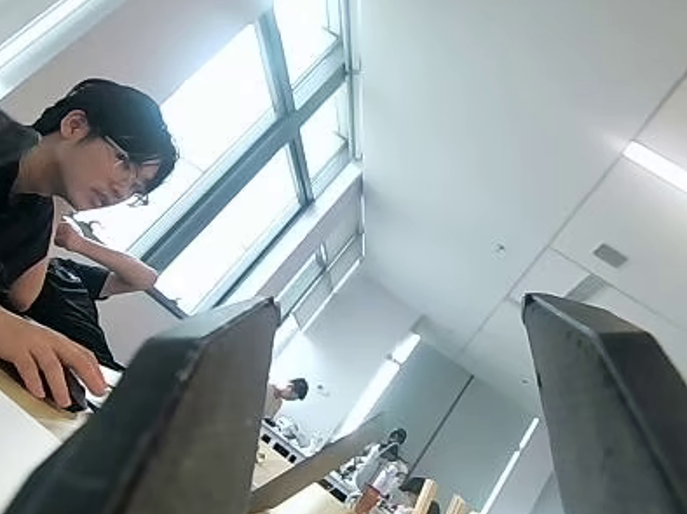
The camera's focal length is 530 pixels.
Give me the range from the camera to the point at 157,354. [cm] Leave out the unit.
7.2
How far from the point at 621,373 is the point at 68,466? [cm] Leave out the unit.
6.6
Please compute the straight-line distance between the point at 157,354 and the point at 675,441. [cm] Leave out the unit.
6.6
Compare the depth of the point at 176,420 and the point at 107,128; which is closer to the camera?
point at 176,420
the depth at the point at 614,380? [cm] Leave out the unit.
6.4
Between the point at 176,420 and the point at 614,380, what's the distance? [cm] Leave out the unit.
5.5
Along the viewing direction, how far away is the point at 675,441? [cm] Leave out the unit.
5.9
